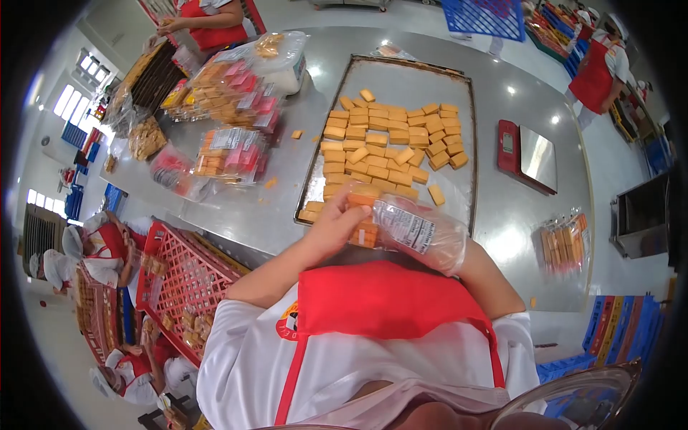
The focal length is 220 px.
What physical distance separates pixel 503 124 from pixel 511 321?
463 millimetres

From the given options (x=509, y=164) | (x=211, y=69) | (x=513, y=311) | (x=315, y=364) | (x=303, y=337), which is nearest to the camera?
(x=315, y=364)

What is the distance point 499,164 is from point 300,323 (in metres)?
0.494

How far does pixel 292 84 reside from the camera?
456 mm

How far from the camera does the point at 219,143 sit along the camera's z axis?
1.232 ft

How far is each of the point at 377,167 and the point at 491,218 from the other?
274mm

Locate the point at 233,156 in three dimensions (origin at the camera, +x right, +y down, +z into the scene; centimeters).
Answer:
(-22.9, -12.0, 38.6)

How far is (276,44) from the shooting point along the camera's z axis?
373 millimetres

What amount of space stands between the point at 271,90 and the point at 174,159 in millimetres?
273

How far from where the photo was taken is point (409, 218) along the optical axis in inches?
9.83

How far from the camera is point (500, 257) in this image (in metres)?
0.377

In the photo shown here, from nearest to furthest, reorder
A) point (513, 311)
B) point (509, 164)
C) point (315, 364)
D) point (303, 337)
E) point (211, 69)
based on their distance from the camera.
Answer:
point (315, 364)
point (303, 337)
point (513, 311)
point (211, 69)
point (509, 164)

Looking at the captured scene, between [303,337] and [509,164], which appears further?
[509,164]

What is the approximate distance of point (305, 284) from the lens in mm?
260

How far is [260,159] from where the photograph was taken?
0.453 metres

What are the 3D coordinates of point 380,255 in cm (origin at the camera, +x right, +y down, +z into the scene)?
(6.7, 7.9, 45.2)

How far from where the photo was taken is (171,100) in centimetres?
46.8

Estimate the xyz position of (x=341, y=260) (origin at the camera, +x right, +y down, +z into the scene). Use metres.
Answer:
(-0.016, 0.097, 0.485)

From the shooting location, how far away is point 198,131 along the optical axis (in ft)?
1.996

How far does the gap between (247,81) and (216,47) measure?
737 millimetres

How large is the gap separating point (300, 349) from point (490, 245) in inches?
15.93

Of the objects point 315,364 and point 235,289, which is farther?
point 235,289
